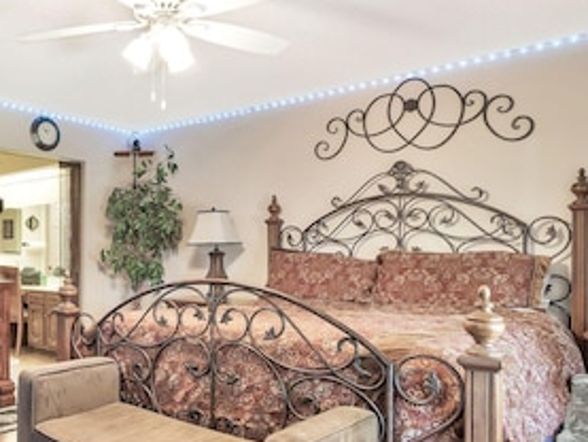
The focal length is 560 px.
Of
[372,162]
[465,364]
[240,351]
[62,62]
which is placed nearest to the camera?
[465,364]

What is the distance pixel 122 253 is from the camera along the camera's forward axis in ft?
17.7

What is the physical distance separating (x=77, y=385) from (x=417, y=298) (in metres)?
2.24

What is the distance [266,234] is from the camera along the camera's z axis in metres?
5.09

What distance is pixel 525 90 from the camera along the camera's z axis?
4154 millimetres

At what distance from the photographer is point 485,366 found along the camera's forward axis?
1.90m

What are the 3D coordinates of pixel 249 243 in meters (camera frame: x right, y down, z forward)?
(-0.45, 0.22, 5.21)

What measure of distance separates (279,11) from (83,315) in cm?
196

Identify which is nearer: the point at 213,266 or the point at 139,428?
the point at 139,428

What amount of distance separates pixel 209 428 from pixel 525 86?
303 cm

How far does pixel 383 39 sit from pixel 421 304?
1.62 m

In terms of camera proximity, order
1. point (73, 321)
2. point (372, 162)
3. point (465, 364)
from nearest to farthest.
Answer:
1. point (465, 364)
2. point (73, 321)
3. point (372, 162)

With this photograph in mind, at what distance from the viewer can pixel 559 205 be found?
13.2 feet

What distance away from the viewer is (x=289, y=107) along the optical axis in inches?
200

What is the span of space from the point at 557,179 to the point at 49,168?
5206mm

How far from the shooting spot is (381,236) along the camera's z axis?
14.9 feet

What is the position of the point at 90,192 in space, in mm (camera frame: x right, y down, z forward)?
(-2065, -290, 5408)

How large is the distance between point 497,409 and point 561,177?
248 cm

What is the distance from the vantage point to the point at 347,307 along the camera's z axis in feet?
12.2

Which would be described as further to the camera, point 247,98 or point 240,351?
point 247,98

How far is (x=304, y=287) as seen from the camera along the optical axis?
4.21m

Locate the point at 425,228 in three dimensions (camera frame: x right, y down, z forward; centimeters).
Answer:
(86, 7, 440)

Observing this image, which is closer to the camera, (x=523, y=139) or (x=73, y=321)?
(x=73, y=321)
